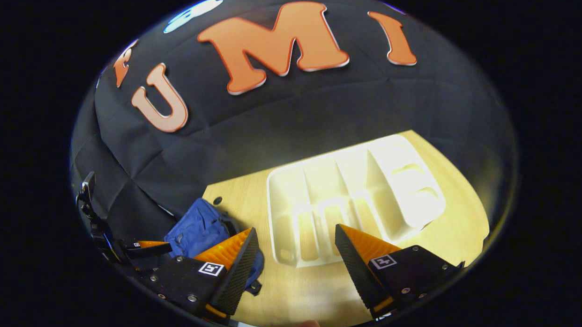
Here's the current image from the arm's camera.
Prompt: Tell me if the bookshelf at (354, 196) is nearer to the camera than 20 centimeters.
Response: nope

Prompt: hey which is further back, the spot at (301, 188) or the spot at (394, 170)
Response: From the camera's viewpoint, the farther of the spot at (301, 188) and the spot at (394, 170) is the spot at (301, 188).

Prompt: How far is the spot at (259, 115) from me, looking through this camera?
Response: The spot at (259, 115) lies at roughly 44.0 centimeters from the camera.

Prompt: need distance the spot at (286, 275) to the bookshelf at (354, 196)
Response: The real-world distance between the spot at (286, 275) and the bookshelf at (354, 196) is approximately 31.8 centimeters.

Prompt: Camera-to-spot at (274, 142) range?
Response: Along the camera's viewing axis, the spot at (274, 142) is 53.1 centimeters out.

